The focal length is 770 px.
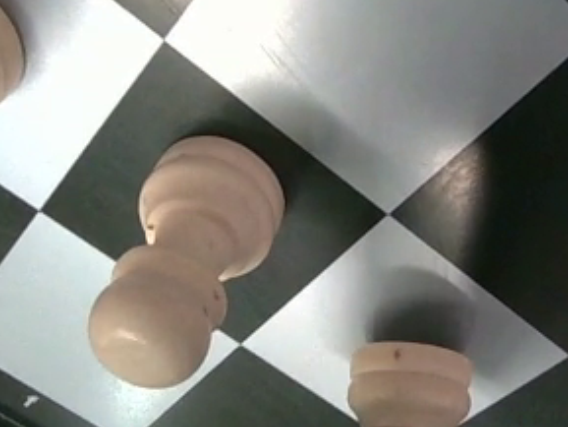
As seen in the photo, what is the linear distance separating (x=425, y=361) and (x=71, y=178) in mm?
49

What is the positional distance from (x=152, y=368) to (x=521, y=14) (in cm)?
4.8

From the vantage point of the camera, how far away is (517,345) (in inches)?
3.83

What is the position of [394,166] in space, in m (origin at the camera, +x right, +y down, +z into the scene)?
(0.012, -0.005, 0.086)

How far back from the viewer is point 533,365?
0.324 ft

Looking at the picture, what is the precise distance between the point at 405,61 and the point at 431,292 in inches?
1.23

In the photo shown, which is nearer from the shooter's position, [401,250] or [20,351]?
[401,250]

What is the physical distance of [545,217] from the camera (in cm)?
8.5

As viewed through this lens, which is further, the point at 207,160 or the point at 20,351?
the point at 20,351

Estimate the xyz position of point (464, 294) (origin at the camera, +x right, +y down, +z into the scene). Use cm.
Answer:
(2.3, 1.0, 9.4)

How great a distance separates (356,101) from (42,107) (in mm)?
37

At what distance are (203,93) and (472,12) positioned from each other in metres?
0.031

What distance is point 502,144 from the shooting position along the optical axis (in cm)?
8.1

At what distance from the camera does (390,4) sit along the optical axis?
0.075m

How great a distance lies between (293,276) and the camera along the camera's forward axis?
0.325ft

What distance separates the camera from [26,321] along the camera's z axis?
0.116m

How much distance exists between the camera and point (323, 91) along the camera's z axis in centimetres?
8.3

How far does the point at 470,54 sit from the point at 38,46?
0.047 m

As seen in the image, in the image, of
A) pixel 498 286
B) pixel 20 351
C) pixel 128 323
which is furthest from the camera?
pixel 20 351

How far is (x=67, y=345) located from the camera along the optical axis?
117 millimetres

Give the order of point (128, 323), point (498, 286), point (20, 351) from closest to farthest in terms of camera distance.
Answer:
point (128, 323) < point (498, 286) < point (20, 351)

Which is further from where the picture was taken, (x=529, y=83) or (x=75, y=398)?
(x=75, y=398)

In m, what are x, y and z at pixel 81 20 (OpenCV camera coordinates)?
(-0.021, -0.020, 0.085)
